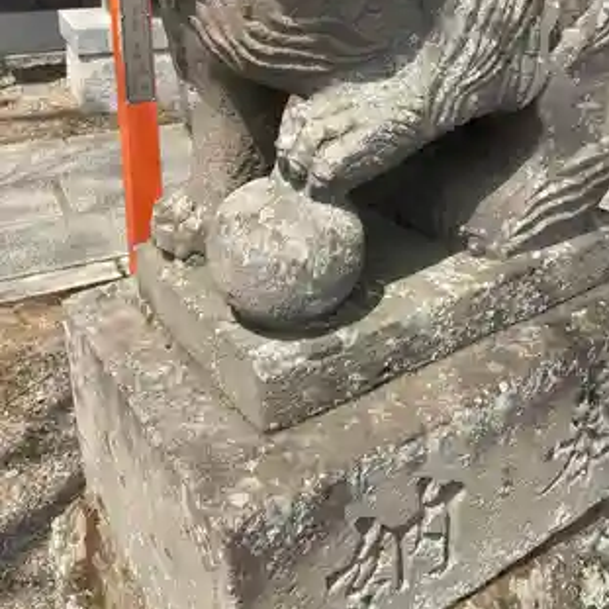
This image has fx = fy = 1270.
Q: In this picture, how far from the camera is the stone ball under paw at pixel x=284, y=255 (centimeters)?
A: Approximately 167.1 centimeters.
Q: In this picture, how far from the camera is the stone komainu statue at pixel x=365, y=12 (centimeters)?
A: Approximately 169.7 centimeters.
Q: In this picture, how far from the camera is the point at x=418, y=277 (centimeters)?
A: Approximately 190.4 centimeters.
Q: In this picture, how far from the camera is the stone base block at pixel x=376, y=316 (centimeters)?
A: Approximately 179.1 centimeters.
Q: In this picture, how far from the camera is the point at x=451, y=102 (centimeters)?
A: Approximately 177.7 centimeters.
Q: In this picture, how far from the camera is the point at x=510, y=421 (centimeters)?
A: Approximately 184.6 centimeters.
